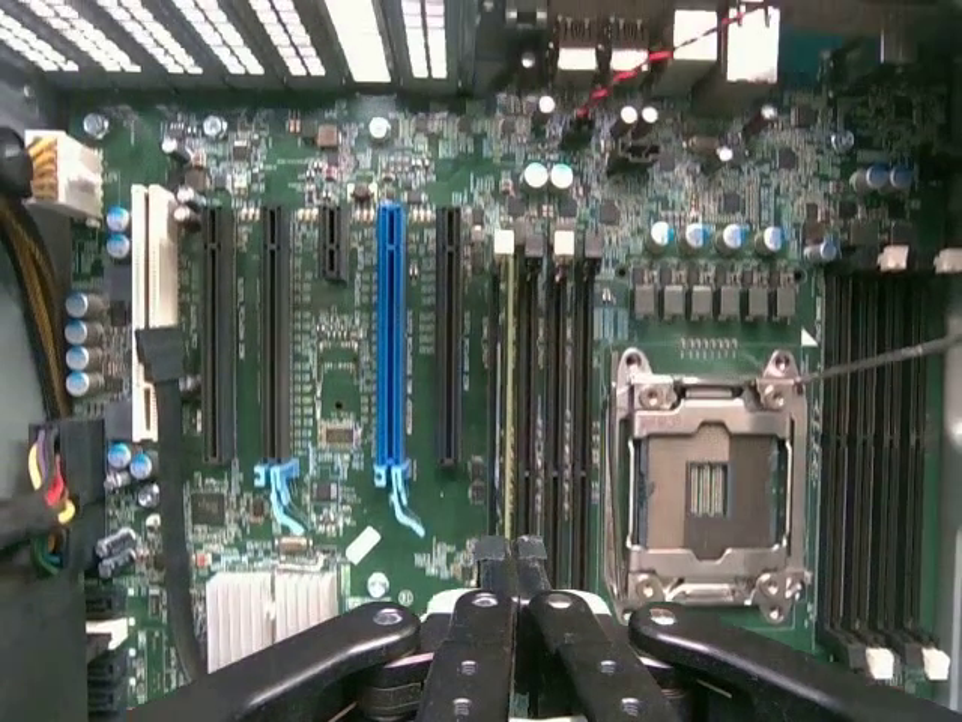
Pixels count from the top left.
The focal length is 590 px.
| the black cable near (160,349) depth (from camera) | 7.5 inches. |
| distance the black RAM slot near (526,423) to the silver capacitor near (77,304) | 6.4 inches. |
